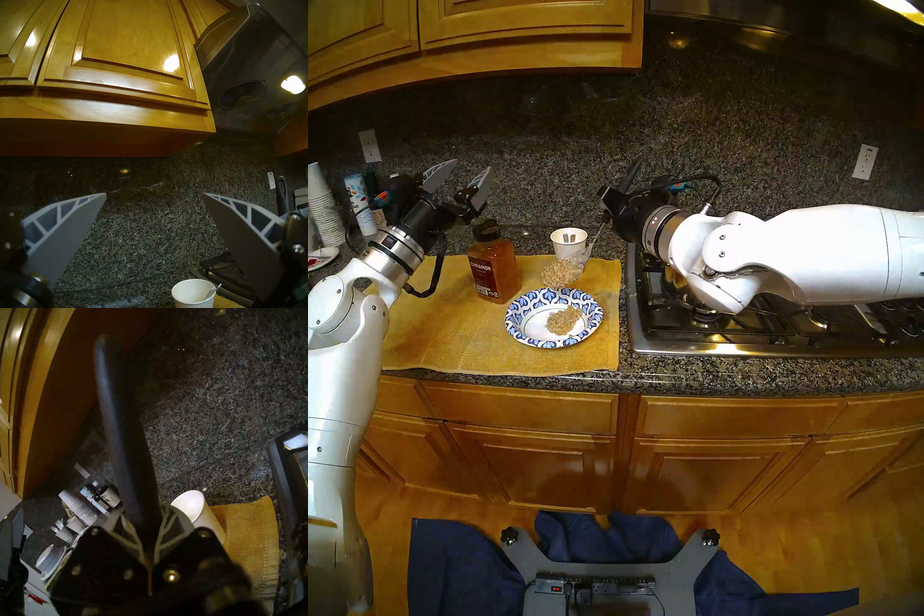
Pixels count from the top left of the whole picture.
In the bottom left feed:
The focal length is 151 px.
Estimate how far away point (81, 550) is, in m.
0.064
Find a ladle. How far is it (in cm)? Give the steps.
Pixel: (122, 428)
Opposite edges: (108, 447), (145, 438)
Size in pixels = √((145 - 108)² + (447 - 438)²) = 38 px
True size ≈ 2.1 cm
Distance = focal length · true size / size in pixels = 151 · 2.1 / 38 = 8.3 cm
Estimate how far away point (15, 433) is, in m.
0.407
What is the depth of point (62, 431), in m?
0.563
